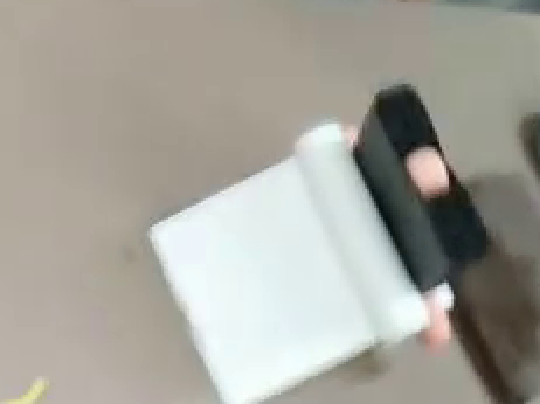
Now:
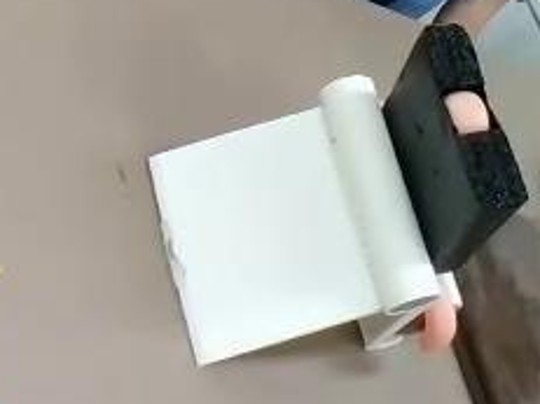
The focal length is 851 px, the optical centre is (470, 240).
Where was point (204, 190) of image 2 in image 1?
[205, 256]
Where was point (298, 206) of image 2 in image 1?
[291, 258]
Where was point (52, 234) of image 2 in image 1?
[79, 332]
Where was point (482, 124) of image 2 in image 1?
[442, 180]
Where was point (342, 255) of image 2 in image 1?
[338, 298]
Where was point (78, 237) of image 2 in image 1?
[102, 327]
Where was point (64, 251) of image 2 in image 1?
[92, 344]
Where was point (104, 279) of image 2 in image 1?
[132, 359]
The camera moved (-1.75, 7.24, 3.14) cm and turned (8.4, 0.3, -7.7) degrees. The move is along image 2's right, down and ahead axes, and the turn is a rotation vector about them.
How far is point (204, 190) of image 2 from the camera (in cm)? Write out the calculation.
Same point in image 1: (205, 256)
Lens distortion: too large to triangulate
Estimated depth ≈ 37.6 cm
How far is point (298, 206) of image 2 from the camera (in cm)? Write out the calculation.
Same point in image 1: (291, 258)
Lens distortion: small
Corrected for the turn = (291, 258) rotated by (-8.4, -0.3, 7.7) degrees = (275, 359)
Shift in y = 359 − 206 = 153 px
Pixels from centre = 359 − 240 = 119 px
Depth = (focal length × move down − pixels from centre × move ahead) / shift = (851 × 7.24 − 119 × 3.14) / 153 = (6161.24 − 373.66) / 153 = 5787.58 / 153 = 37.8 cm
